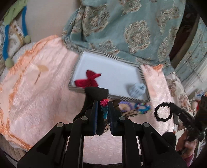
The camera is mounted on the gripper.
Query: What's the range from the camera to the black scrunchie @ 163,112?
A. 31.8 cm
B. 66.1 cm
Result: A. 31.8 cm
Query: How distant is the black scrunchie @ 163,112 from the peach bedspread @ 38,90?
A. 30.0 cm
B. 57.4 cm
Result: B. 57.4 cm
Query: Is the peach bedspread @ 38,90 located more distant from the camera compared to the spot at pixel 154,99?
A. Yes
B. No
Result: B. No
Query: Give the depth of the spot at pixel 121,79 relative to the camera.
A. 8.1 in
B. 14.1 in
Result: B. 14.1 in
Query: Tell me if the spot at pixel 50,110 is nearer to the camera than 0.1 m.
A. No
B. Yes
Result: A. No
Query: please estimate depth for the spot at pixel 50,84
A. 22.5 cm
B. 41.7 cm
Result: A. 22.5 cm
